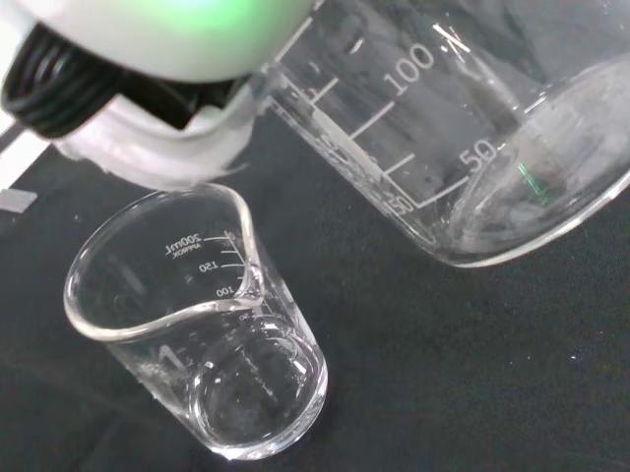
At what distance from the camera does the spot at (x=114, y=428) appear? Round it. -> 11 in
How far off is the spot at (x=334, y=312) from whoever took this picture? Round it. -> 11 in
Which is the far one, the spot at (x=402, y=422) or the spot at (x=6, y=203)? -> the spot at (x=6, y=203)
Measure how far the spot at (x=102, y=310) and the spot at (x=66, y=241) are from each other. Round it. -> 8 in
